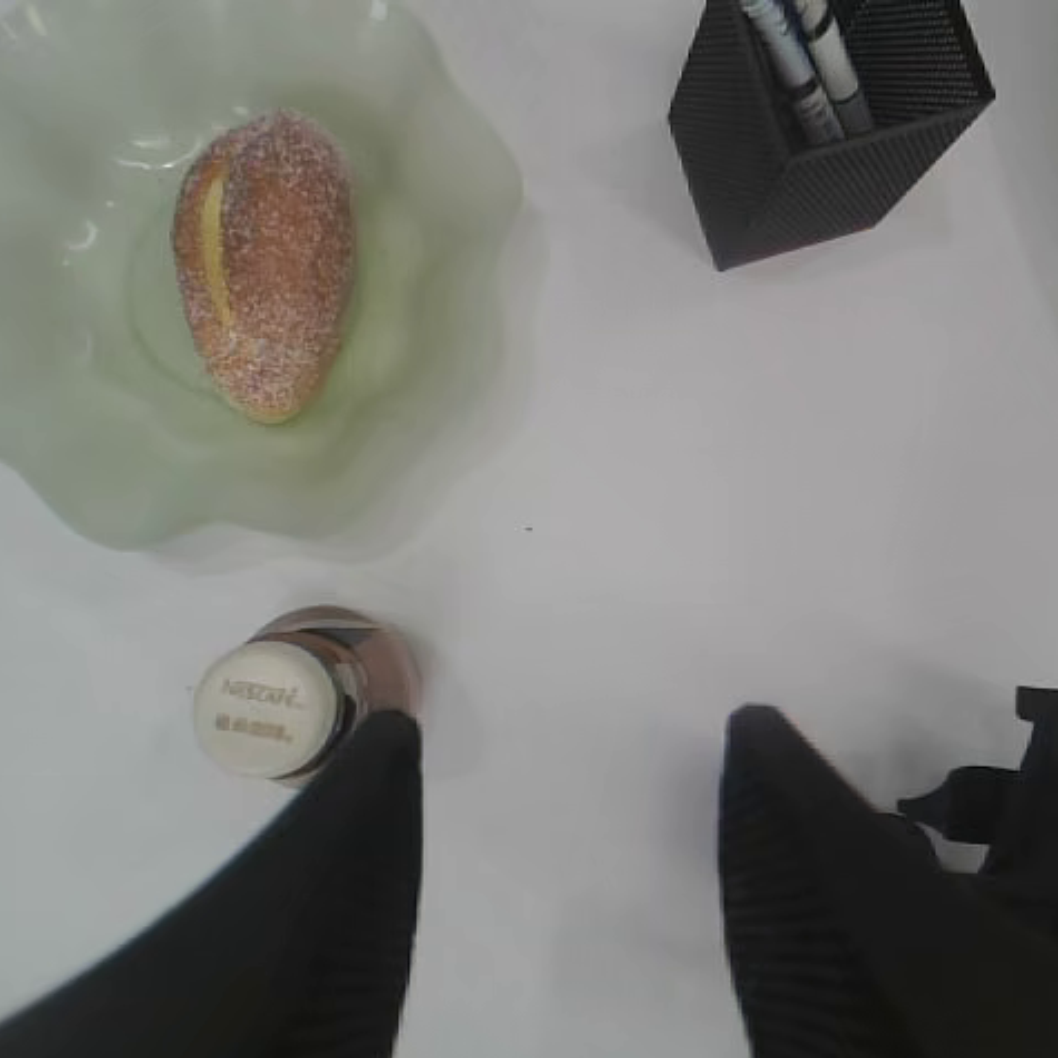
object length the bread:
11 centimetres
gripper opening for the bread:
6 centimetres
